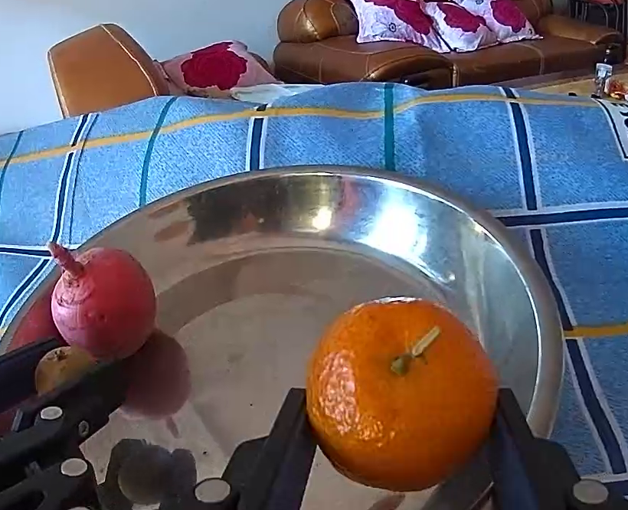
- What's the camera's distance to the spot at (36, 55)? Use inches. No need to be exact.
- The depth is 76 inches.
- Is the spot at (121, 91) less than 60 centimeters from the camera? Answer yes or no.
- no
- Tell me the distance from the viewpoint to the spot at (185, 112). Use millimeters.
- 302 millimeters from the camera.
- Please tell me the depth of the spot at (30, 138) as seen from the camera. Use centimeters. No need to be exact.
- Estimated at 34 centimeters.
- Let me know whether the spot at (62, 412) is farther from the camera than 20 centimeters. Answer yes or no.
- no
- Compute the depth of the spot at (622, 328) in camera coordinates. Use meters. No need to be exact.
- Around 0.18 meters.
